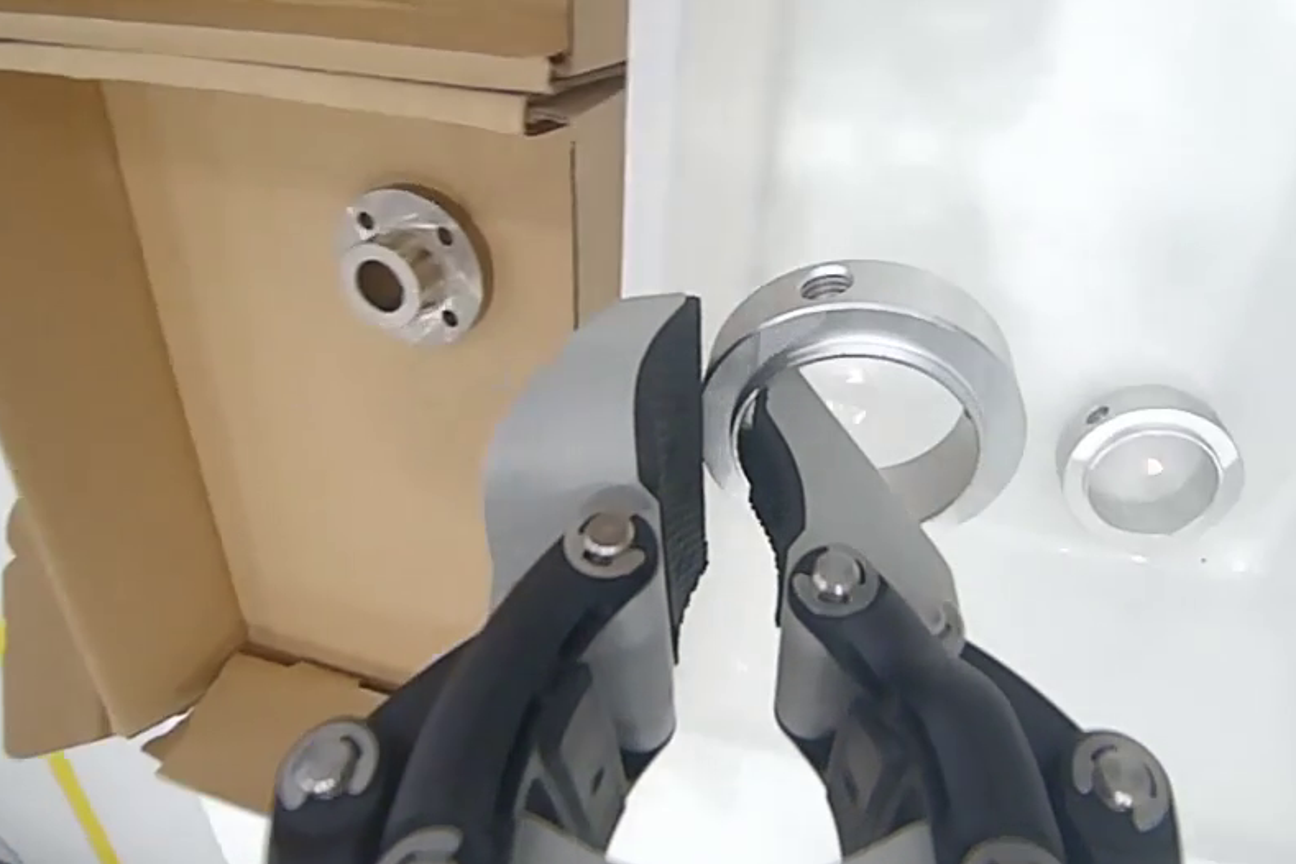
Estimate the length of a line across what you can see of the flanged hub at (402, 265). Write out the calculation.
Physical size ~ 4.8 cm
Opposite edges: (339, 265), (488, 265)
Size in pixels = 488 - 339 = 149 px
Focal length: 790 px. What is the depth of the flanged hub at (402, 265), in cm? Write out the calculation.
Distance from the camera = focal length * physical size / size in pixels = 790 * 4.8 / 149 = 25.4 cm
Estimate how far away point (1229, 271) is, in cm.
21.2
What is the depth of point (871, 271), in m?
0.129
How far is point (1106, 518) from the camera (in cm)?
23.6
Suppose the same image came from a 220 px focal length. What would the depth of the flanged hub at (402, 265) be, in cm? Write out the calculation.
Distance from the camera = focal length * physical size / size in pixels = 220 * 4.8 / 149 = 7.1 cm
